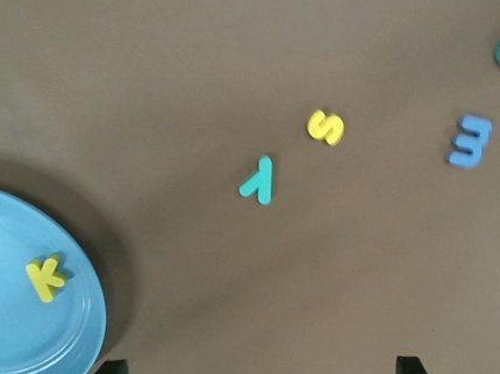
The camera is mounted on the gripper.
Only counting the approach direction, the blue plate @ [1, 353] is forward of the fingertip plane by 17.6 centimeters.
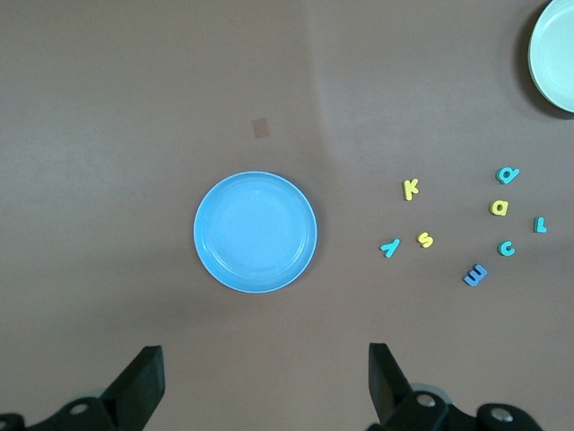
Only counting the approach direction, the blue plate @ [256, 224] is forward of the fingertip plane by 41.6 centimeters.
